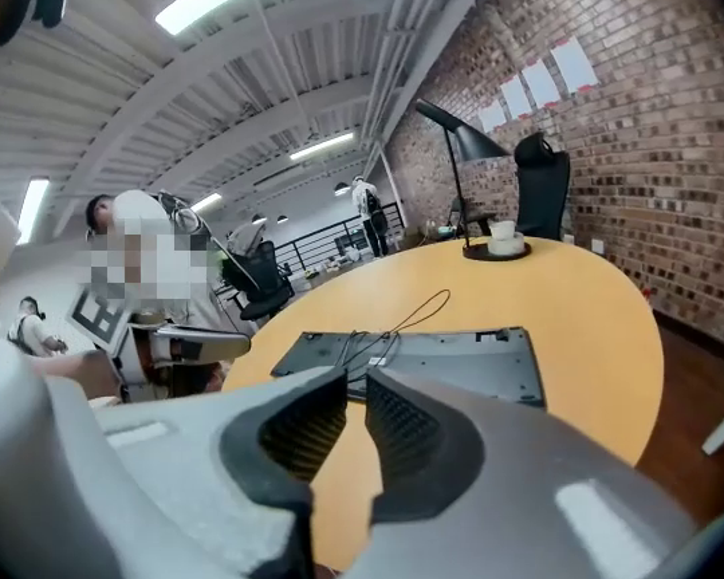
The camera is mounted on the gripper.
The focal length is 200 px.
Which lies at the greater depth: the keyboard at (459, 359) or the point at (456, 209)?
The point at (456, 209)
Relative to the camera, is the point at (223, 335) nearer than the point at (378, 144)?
Yes
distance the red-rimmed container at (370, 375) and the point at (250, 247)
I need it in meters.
Not visible
